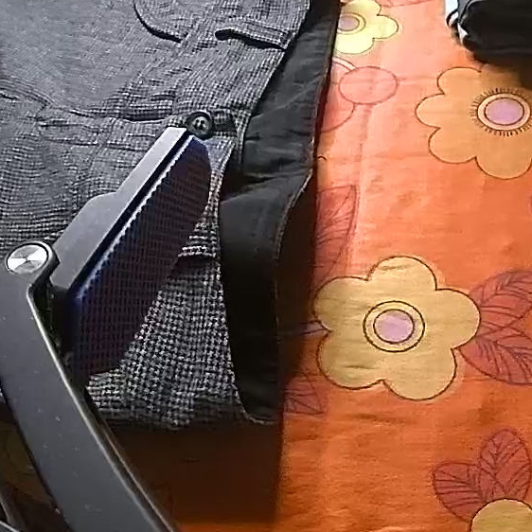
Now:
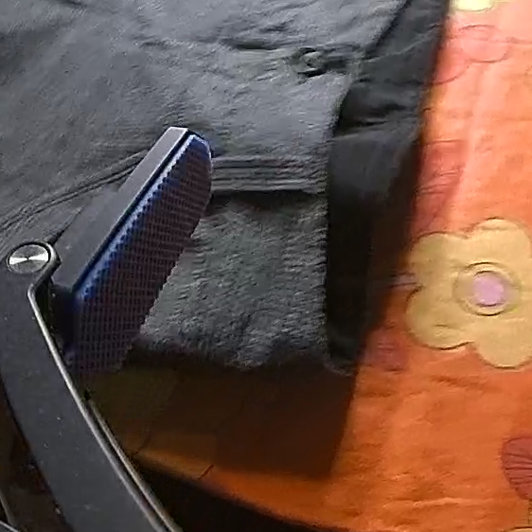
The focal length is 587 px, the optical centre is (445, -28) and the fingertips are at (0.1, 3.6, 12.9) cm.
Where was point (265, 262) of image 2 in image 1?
[177, 327]
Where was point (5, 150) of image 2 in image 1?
out of view
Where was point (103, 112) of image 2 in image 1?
[16, 196]
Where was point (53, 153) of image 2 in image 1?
out of view
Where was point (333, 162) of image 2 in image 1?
[224, 225]
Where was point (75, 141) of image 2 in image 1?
out of view
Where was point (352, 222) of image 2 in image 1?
[247, 281]
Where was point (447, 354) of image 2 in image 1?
[363, 393]
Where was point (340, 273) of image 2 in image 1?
[247, 329]
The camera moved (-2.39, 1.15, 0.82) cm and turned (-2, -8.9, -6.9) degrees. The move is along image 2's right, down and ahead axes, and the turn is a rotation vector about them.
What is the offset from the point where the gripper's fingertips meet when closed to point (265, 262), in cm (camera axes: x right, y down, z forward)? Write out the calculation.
Same point in image 1: (177, 327)
Lens distortion: too large to triangulate
Depth by eye ≈ 19.3 cm
Right of the camera ≈ -6.7 cm
Down from the camera ≈ 10.9 cm
Offset = (right, down, depth) - fingertips = (-6.7, 10.9, 19.3) - (0.1, 3.6, 12.9) = (-6.8, 7.3, 6.4) cm
Would closing now pinch that exact spot? no
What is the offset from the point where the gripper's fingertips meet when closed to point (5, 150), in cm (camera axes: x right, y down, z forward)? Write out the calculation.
Same point in image 1: out of view, so can't triangulate
Depth by eye ≈ 23.0 cm
Right of the camera ≈ -22.8 cm
Down from the camera ≈ 9.2 cm
Offset = (right, down, depth) - fingertips = (-22.8, 9.2, 23.0) - (0.1, 3.6, 12.9) = (-22.9, 5.6, 10.1) cm
Would closing now pinch that exact spot? no
